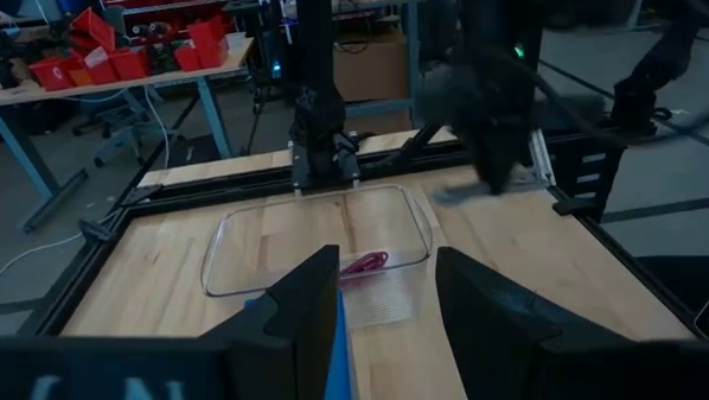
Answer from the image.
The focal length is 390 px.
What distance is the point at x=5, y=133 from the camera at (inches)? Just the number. 93.9
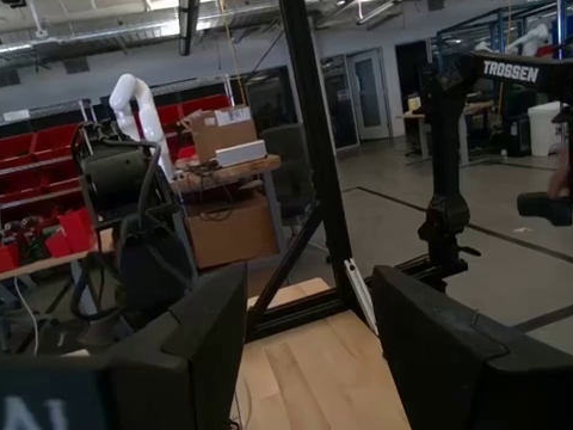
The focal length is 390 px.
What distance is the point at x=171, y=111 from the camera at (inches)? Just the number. 171.6
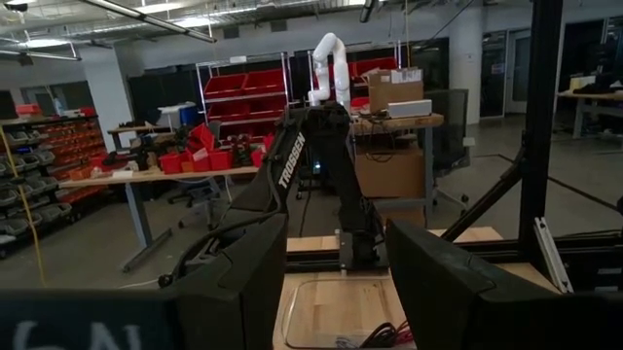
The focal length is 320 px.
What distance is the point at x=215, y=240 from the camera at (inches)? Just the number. 15.3
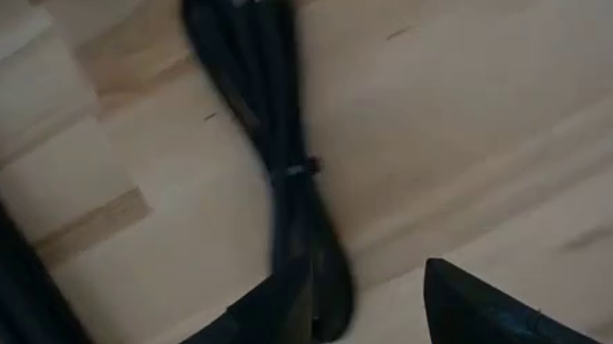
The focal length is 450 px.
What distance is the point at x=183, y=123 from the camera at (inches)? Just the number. 7.3
